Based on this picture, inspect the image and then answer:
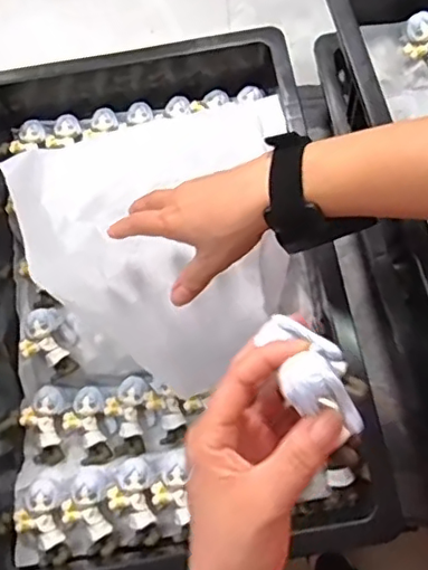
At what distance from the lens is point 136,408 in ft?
1.857

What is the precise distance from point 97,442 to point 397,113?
0.372 metres

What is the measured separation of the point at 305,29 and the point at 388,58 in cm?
15.7

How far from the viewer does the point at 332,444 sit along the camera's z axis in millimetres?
316

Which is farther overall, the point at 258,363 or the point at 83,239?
the point at 83,239

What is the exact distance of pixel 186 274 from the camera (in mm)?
452

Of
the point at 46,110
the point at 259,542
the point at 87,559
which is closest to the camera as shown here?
the point at 259,542

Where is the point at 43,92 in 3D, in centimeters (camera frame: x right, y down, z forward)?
(-17.6, -20.0, 63.4)

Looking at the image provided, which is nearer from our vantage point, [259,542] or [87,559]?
[259,542]

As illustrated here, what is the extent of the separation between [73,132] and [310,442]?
0.427 meters

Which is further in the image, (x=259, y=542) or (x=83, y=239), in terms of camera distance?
(x=83, y=239)

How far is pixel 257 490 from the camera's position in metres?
0.315

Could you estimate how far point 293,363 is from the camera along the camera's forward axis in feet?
1.052

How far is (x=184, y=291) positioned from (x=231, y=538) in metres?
0.183

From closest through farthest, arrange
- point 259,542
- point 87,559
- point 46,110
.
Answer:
point 259,542
point 87,559
point 46,110

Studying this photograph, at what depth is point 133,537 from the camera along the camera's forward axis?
52.8cm

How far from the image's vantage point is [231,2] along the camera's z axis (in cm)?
67.7

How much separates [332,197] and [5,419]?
351mm

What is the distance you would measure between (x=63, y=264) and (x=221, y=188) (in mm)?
174

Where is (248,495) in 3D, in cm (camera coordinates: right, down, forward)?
(1.7, 9.6, 31.6)

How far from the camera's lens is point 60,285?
0.507 m

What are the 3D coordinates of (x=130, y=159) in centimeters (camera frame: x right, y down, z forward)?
(-8.1, -12.4, 60.4)

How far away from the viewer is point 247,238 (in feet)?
1.311
